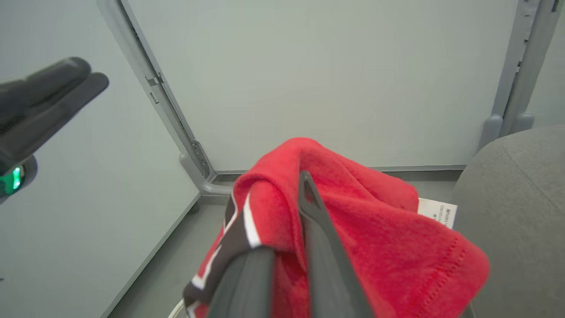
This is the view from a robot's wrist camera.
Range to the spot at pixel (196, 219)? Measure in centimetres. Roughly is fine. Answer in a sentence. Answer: Seen from the camera, the spot at pixel (196, 219) lies at a depth of 84 centimetres.
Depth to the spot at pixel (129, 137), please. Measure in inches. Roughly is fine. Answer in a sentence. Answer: Relative to the camera, the spot at pixel (129, 137) sits at a depth of 23 inches.
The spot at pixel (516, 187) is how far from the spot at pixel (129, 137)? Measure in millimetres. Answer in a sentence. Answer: As the crow flies, the spot at pixel (129, 137) to the spot at pixel (516, 187) is 802 millimetres.
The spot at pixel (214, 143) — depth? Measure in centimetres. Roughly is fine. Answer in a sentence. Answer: Along the camera's viewing axis, the spot at pixel (214, 143) is 85 centimetres out.
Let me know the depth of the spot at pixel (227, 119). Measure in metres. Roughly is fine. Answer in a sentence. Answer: The z-distance from the camera to the spot at pixel (227, 119) is 0.77 metres.
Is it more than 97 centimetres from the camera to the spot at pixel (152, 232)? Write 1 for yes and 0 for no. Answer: 0
